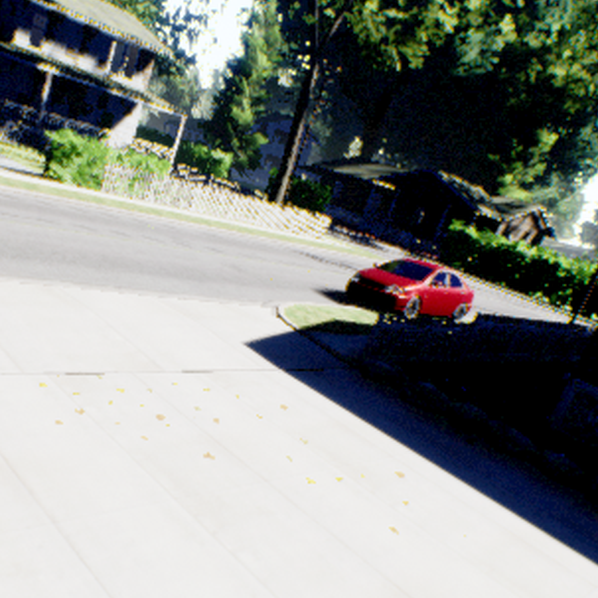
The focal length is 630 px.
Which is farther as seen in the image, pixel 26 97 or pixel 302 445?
pixel 26 97

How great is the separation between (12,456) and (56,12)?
131ft

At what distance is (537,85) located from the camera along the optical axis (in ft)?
262

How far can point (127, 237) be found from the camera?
17197mm

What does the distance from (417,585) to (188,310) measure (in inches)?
283

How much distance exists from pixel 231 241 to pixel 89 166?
629cm

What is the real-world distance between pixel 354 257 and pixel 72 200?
54.7 ft

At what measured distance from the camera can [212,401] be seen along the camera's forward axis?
7.99 meters

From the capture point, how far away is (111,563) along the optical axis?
14.1 ft

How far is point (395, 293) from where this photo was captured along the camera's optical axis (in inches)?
724

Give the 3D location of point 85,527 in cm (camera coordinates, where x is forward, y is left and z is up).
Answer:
(456, 165, -178)

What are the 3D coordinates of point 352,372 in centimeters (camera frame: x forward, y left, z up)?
(1182, -87, -137)

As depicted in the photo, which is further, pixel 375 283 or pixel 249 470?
pixel 375 283

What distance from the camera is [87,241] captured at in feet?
48.7

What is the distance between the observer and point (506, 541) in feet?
23.8

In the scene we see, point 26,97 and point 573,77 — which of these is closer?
point 26,97

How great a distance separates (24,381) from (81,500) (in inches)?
86.4

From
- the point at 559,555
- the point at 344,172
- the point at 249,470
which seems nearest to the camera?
the point at 249,470

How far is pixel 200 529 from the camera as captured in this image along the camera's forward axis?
5.16m

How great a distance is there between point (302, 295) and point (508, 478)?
30.9 ft

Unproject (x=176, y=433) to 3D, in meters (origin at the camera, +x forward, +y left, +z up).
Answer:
(6.74, 1.37, -1.49)

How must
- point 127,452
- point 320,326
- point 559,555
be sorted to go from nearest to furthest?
point 127,452, point 559,555, point 320,326

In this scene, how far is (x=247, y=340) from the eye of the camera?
11212mm
